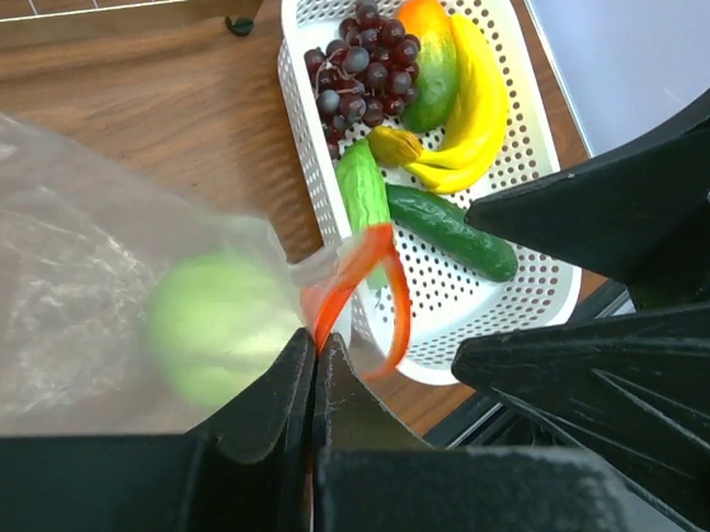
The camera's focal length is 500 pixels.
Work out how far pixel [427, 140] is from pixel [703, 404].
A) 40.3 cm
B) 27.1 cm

A

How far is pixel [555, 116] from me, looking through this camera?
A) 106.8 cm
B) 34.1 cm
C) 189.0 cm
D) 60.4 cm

D

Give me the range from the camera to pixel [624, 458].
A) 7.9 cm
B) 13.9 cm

B

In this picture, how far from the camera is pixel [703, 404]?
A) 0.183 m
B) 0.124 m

B

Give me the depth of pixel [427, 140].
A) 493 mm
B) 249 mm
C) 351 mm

A

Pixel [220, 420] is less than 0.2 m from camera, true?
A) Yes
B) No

A

